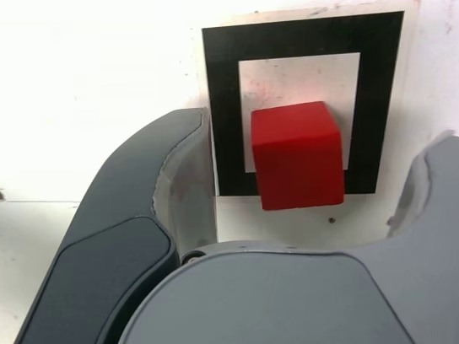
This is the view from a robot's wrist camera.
(1) distance from camera to the red cube?
Solution: 0.15m
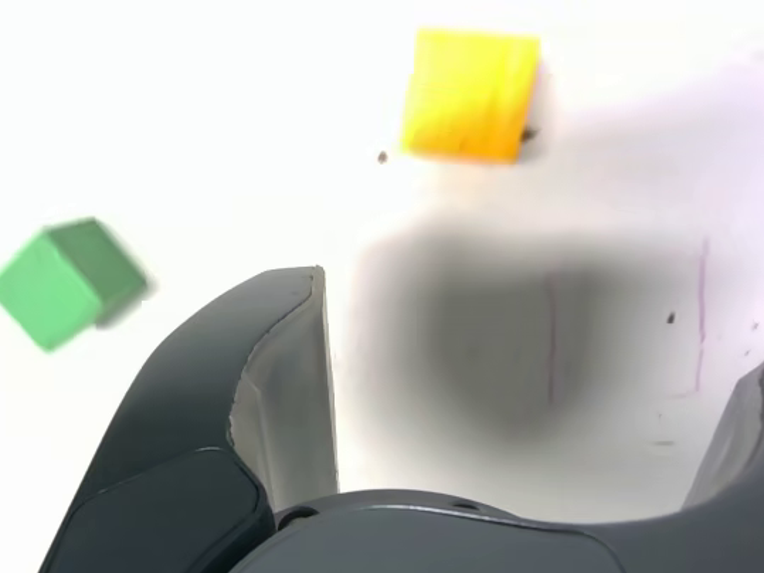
(2) distance from camera to the green cube at x=72, y=277?
Solution: 0.23m
